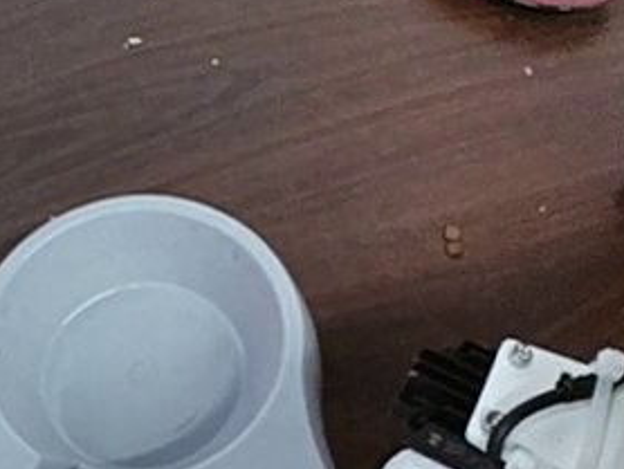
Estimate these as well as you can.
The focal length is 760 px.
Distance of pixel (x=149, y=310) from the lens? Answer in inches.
Estimated at 13.5 in.
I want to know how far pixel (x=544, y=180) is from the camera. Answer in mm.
I'd say 425 mm.
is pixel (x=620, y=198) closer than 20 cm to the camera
No
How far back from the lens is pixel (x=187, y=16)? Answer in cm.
About 47.9 cm from the camera.
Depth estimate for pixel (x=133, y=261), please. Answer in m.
It's roughly 0.340 m from the lens.
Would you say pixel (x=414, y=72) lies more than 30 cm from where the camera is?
Yes
